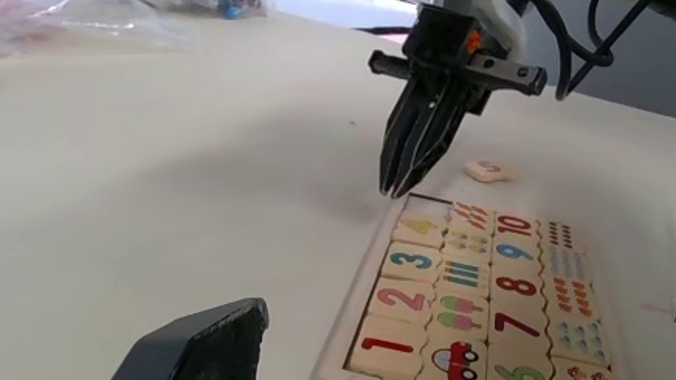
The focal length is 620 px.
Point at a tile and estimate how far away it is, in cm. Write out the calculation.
Location: (386, 352)
Endpoints: (357, 341), (420, 357)
Apparent span = sqrt((420 - 357)**2 + (357 - 341)**2) = 65 px
True span ~ 2.6 cm
Distance from the camera = focal length * true span / apparent span = 620 * 2.6 / 65 = 24.8 cm
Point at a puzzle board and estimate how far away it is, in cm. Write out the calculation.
Location: (475, 321)
Endpoints: (354, 284), (620, 347)
Apparent span = sqrt((620 - 354)**2 + (347 - 284)**2) = 273 px
True span ~ 12.8 cm
Distance from the camera = focal length * true span / apparent span = 620 * 12.8 / 273 = 29.1 cm
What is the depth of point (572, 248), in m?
0.372
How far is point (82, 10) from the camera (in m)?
0.550
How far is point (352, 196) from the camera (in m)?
0.373
